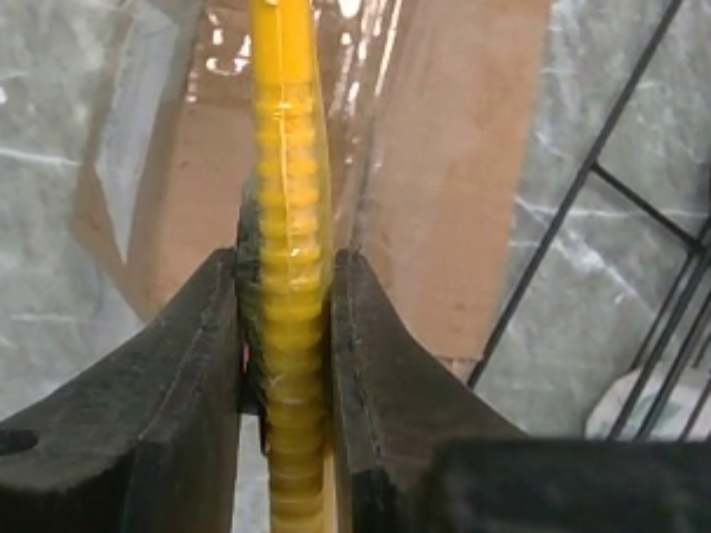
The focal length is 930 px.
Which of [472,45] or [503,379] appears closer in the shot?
[472,45]

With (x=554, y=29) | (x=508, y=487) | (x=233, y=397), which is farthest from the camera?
(x=554, y=29)

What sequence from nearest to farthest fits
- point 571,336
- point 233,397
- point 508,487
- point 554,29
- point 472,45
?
point 508,487, point 233,397, point 472,45, point 554,29, point 571,336

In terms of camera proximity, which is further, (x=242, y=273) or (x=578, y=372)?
(x=578, y=372)

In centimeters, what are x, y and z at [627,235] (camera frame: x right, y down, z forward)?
(15.8, -1.9, 54.4)

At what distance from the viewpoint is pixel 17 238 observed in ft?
1.431

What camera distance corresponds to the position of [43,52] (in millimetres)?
426

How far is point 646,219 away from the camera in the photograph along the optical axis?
21.52 inches

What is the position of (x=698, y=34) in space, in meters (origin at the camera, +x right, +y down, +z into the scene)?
(0.202, -0.137, 0.540)

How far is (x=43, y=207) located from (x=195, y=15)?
0.230 metres

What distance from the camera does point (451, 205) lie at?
26.4 centimetres

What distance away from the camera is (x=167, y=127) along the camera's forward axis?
0.246 m

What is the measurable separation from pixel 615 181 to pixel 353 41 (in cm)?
30.8

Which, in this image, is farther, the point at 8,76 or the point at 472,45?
the point at 8,76

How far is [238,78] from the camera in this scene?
0.780ft

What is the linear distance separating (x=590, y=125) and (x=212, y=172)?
339 mm

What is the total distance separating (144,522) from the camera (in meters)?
0.065

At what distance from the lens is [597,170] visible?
0.513 m

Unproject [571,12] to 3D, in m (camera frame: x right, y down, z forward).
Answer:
(0.121, -0.143, 0.511)

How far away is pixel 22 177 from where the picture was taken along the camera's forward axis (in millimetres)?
432

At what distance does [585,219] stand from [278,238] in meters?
0.437

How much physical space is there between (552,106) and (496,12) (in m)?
0.265

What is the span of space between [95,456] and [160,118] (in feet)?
0.662
